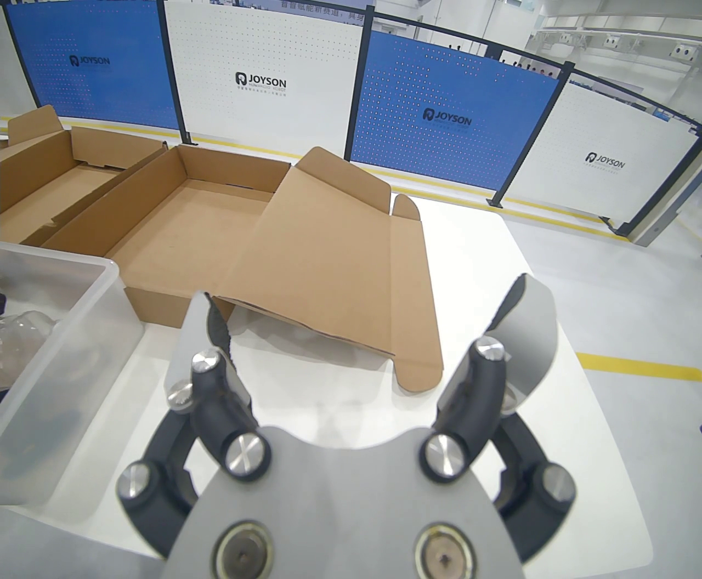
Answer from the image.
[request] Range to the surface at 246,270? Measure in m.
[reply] 0.29
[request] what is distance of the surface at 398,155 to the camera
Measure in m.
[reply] 2.32
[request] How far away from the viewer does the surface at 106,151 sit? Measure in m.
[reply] 0.46
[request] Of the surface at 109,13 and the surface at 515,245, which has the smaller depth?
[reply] surface at 515,245
